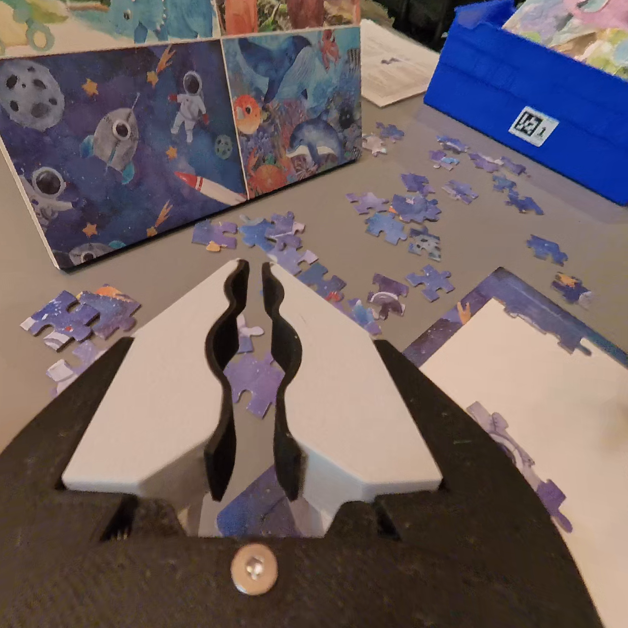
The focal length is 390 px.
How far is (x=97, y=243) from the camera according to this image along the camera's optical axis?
225 mm

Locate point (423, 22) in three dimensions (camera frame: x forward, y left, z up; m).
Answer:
(1.940, -0.510, 1.420)

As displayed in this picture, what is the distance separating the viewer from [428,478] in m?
0.069

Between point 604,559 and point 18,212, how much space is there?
0.392 m

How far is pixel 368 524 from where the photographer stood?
61 mm

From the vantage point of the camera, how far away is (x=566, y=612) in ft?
0.184

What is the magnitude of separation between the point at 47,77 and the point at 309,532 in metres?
0.261

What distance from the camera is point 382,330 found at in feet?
0.887

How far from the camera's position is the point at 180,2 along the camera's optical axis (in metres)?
0.222

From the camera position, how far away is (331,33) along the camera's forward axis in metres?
0.319

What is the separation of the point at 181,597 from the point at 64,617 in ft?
0.044

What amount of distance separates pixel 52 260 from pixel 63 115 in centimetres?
8.2

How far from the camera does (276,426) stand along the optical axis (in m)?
0.087

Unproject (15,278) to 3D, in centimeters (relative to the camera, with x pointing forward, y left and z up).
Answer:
(20.7, 17.8, 2.2)

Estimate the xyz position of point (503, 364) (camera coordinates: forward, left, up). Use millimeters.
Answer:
(283, -123, -33)

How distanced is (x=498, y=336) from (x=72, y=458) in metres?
0.291

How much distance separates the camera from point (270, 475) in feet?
0.624
